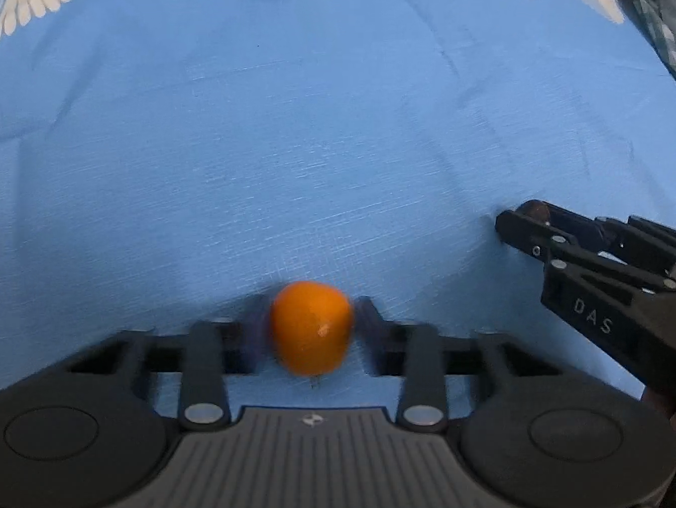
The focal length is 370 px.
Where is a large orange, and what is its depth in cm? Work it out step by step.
Pixel: (313, 315)
Endpoints: (311, 281), (311, 376)
Size in the image = 376 - 281 = 95 px
Actual size ~ 3.7 cm
Distance = focal length * actual size / size in the image = 370 * 3.7 / 95 = 14.4 cm
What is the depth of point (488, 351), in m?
0.084
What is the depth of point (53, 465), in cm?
3.7
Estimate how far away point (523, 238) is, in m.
0.181
